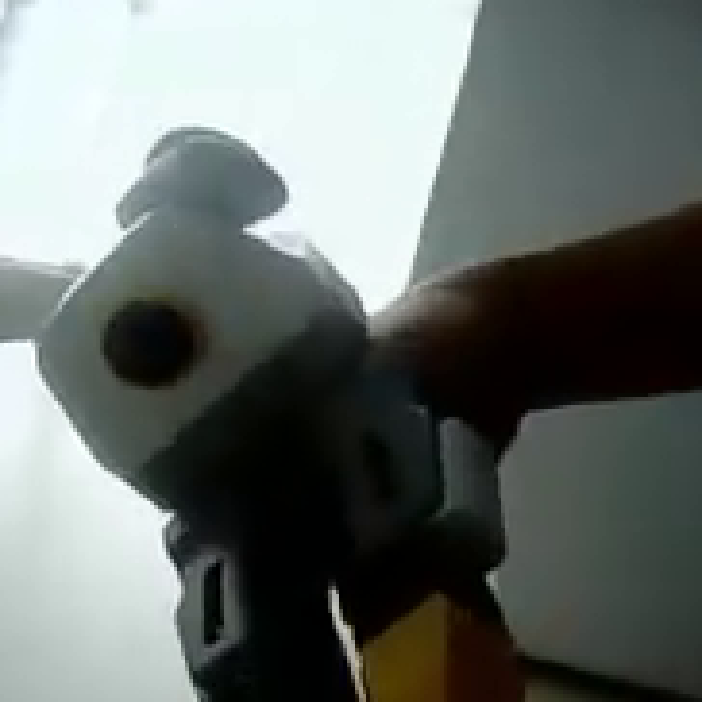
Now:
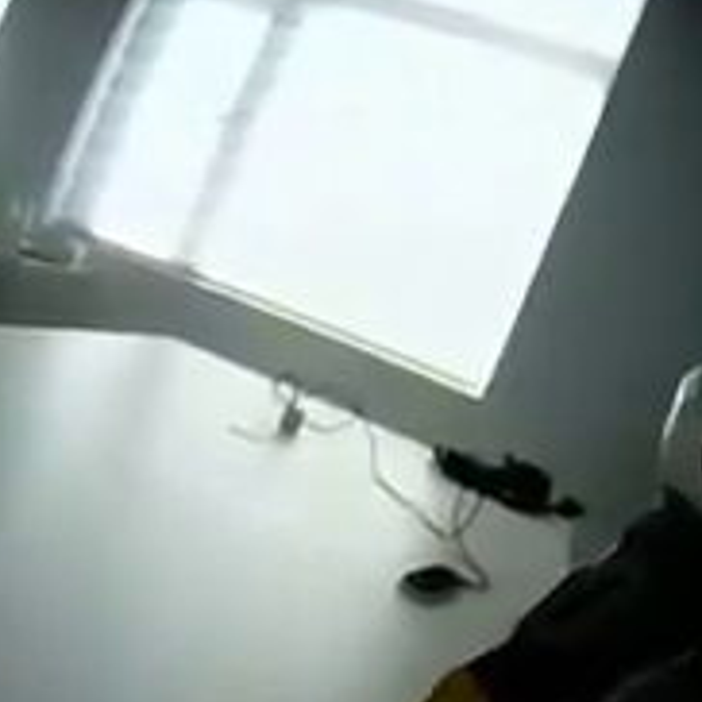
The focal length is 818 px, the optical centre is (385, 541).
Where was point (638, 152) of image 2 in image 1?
[511, 81]
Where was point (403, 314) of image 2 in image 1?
hidden
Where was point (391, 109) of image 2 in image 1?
[259, 77]
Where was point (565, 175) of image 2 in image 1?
[441, 115]
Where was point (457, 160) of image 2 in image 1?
[331, 117]
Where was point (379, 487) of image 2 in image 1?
hidden
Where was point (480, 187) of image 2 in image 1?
[358, 139]
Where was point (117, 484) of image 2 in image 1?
[35, 488]
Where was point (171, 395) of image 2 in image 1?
hidden
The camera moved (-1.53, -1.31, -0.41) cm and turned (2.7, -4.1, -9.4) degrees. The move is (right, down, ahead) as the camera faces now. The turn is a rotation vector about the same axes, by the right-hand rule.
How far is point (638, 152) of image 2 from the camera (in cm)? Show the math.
Match in image 1: (511, 81)
Lens distortion: too large to triangulate
Estimated depth ≈ 209.3 cm
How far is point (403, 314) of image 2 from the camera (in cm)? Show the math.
Match in image 1: hidden, so can't triangulate
Estimated depth ≈ 248.6 cm
